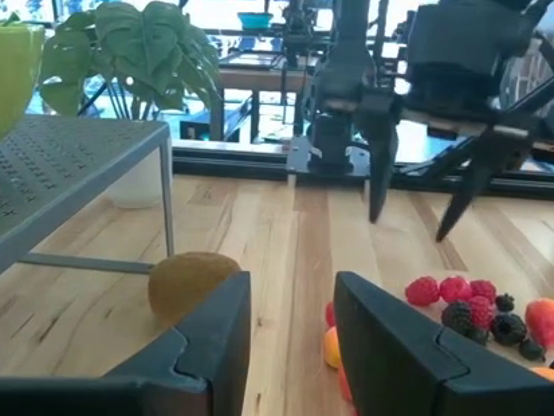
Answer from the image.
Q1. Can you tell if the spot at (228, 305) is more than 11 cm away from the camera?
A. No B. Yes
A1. A

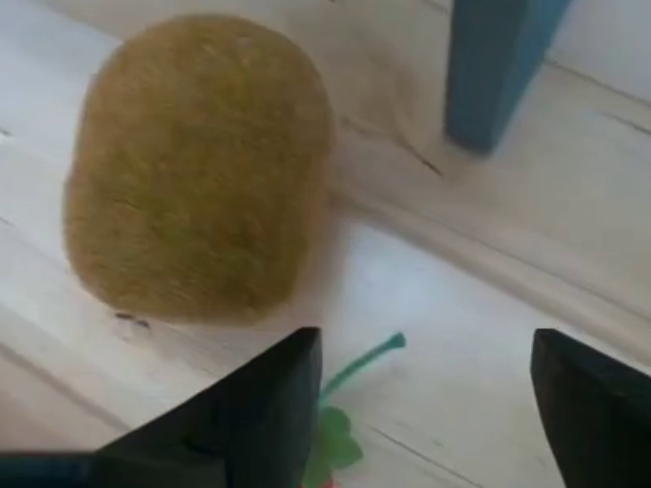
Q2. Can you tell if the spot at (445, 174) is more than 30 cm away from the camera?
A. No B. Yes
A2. A

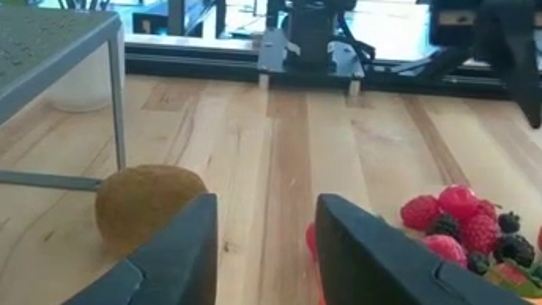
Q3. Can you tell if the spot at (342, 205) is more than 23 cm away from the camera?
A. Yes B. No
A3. B

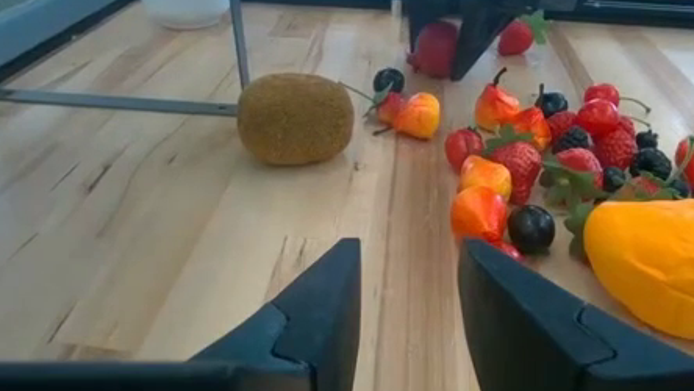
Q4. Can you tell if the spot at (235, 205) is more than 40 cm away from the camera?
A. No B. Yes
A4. A

